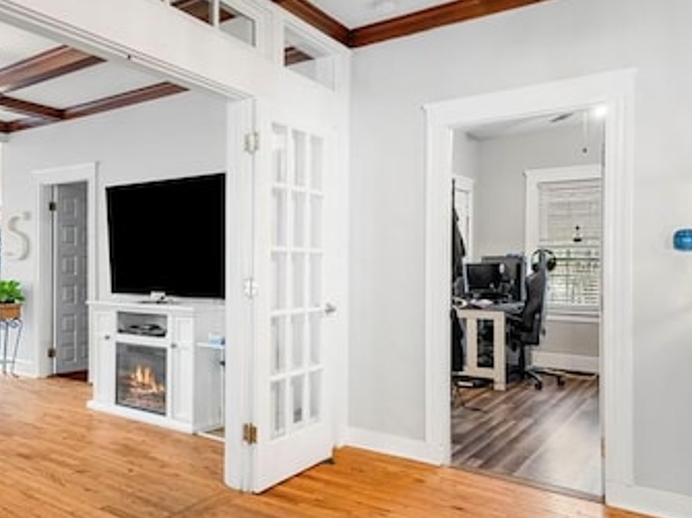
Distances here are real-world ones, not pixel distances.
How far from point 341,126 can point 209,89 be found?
4.10ft

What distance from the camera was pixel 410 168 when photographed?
3.85 meters

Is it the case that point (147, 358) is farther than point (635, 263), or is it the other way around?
point (147, 358)

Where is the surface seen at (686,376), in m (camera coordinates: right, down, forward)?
(1.58, 0.57, 3.19)

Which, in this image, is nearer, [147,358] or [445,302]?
[445,302]

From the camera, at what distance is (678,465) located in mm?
3192

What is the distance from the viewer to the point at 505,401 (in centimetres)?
550

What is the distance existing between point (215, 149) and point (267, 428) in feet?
8.09

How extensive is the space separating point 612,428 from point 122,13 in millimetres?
3047

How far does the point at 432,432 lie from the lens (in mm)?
3737

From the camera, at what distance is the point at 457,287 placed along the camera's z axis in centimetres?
683

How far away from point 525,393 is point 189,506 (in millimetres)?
3803

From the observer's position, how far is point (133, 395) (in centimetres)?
455

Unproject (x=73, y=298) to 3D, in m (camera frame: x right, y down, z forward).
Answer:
(-2.99, 0.43, 6.13)

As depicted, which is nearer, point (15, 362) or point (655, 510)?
point (655, 510)

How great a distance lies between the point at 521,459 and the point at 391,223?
5.45 ft

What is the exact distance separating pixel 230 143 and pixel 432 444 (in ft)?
7.05

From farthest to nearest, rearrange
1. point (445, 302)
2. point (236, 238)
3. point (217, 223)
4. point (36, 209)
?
point (36, 209)
point (217, 223)
point (445, 302)
point (236, 238)

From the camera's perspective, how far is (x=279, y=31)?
3372mm

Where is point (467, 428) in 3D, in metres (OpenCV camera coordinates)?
(0.85, 1.24, 4.59)

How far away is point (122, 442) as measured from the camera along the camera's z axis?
3.85m

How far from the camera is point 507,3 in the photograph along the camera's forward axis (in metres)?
3.54

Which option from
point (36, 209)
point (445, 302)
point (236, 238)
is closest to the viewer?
point (236, 238)
